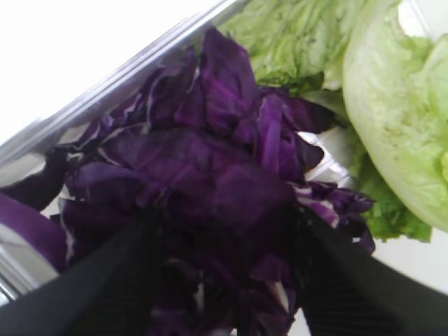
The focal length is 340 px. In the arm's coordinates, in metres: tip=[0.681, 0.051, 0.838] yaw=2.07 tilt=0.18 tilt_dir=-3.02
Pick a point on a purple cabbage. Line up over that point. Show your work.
Purple cabbage: at (203, 176)
Where the gripper would land: (226, 225)
Offset right in the image ≈ -0.009 m
Offset up in the image ≈ 0.017 m
Image right, in the arm's axes = (cos(yaw), sin(yaw)) = (cos(2.07), sin(2.07)) = (-0.479, 0.878)
Image up, in the arm's axes = (-sin(yaw), cos(yaw)) = (-0.878, -0.479)
Move = offset right * image right + offset up * image up = -0.009 * (-0.479, 0.878) + 0.017 * (-0.878, -0.479) = (-0.011, -0.016) m
Target = tip + move = (0.681, 0.051) + (-0.011, -0.016) = (0.670, 0.035) m
Distance to move = sqrt((-0.011)^2 + (-0.016)^2) = 0.019 m
Lined up to begin with (within 0.02 m)? 0.019 < 0.02, so yes
